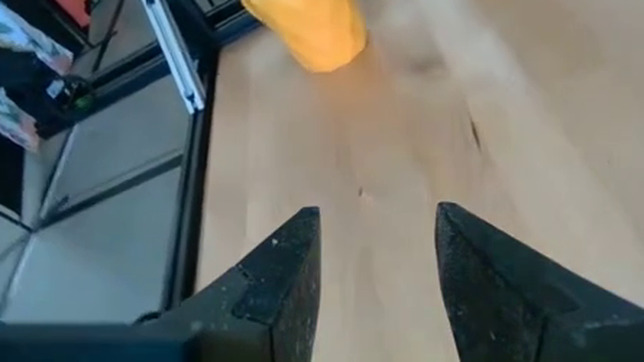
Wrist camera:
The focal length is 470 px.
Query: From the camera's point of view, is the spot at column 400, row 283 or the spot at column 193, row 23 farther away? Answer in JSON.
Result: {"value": "spot at column 193, row 23"}
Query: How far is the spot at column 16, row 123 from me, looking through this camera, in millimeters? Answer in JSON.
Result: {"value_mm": 2594}
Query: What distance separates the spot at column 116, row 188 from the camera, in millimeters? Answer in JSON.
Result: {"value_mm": 2101}
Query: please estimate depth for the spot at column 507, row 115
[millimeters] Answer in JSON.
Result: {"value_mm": 312}
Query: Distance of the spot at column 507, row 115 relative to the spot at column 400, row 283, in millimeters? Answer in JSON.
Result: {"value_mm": 134}
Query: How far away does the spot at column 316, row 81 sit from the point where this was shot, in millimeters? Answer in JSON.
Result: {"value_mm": 435}
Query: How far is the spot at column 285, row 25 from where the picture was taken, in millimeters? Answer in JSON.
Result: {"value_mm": 383}
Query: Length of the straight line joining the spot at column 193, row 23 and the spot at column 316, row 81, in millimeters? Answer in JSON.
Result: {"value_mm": 202}
